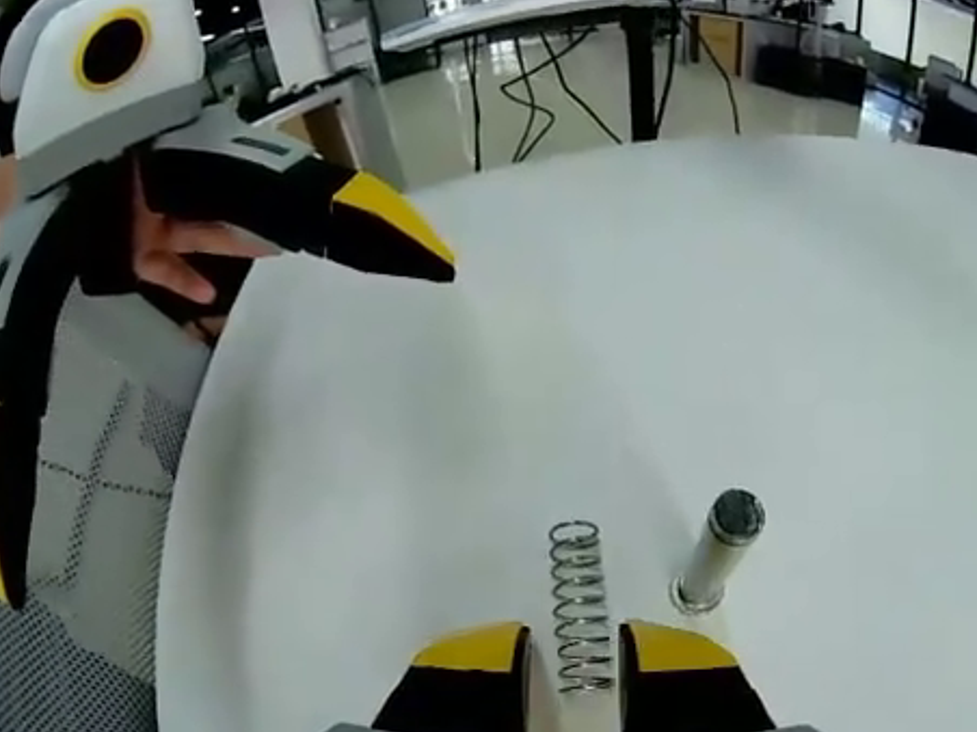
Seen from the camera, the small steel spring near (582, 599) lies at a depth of 13 centimeters.
